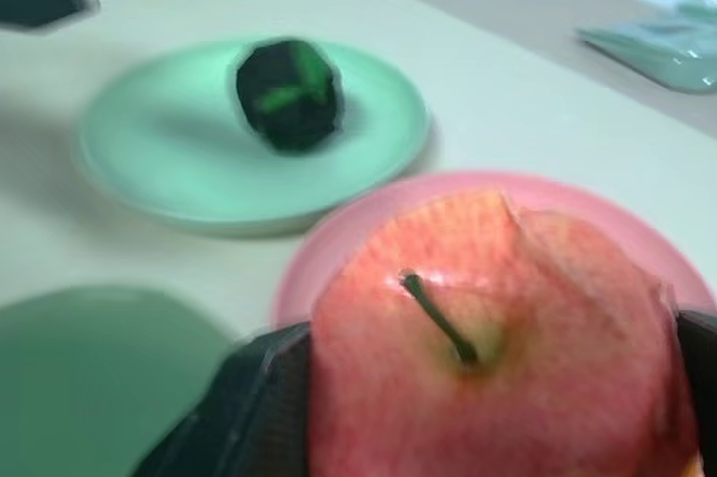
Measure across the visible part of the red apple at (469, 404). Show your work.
True size ~ 5.8 cm
Endpoints: (312, 404), (689, 404)
Size in the image = 689 - 312 = 377 px
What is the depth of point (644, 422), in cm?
8.0
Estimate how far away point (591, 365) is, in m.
0.084
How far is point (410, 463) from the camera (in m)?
0.082
